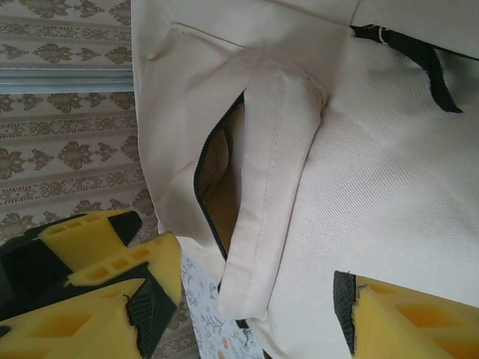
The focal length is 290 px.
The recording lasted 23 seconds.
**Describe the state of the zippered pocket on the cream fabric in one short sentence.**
The zippered pocket is open.

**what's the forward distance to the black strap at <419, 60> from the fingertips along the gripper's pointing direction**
0.050 m ahead.

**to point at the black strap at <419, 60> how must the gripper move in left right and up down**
Jog 0.068 m right and 0.066 m up.

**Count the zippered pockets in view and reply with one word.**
One

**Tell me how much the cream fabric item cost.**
Can't tell from the photo.

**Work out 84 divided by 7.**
It's 12.

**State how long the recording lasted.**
23 seconds

